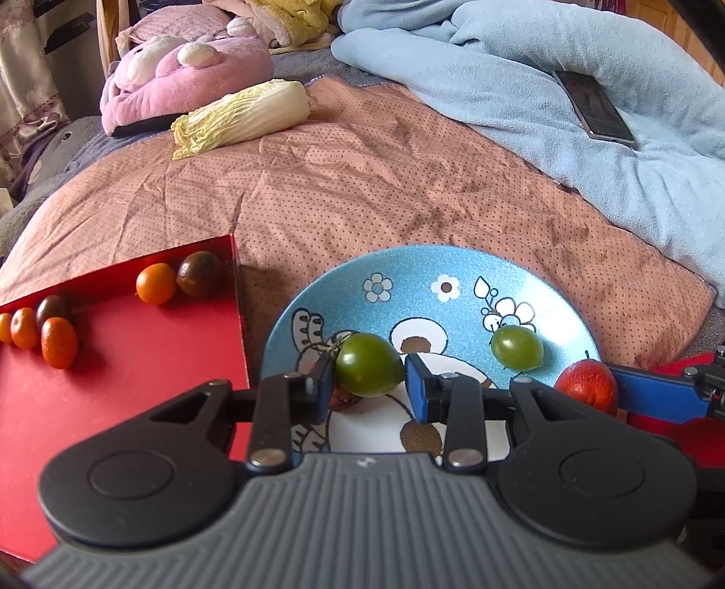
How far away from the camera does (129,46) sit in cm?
75.2

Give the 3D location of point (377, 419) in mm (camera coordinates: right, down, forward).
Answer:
(5, 81, 183)

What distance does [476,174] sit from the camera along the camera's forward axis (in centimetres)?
36.9

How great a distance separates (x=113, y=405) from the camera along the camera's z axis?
0.567ft

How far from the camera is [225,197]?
337 mm

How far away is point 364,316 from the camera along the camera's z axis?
239mm

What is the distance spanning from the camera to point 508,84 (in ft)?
1.217

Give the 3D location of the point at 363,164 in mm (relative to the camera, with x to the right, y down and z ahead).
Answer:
(-5, -128, 361)

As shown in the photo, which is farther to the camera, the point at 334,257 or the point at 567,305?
the point at 334,257

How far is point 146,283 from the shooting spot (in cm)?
22.1

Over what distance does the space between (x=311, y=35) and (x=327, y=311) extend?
114.7 centimetres

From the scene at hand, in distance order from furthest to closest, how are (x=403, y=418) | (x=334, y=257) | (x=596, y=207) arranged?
1. (x=596, y=207)
2. (x=334, y=257)
3. (x=403, y=418)

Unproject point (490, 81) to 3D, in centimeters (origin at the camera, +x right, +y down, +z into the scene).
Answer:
(16.9, -27.1, 38.3)

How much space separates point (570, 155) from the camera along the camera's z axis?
1.023 ft

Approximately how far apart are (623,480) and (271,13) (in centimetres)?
126.9

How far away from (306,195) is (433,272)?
149 mm

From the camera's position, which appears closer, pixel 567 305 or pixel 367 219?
pixel 567 305

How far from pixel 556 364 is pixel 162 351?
0.894 ft

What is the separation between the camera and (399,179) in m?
0.346

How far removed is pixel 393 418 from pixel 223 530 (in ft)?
0.509

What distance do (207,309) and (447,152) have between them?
325 millimetres

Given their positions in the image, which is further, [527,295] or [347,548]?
[527,295]

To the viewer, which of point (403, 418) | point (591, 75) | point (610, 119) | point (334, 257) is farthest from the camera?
point (591, 75)
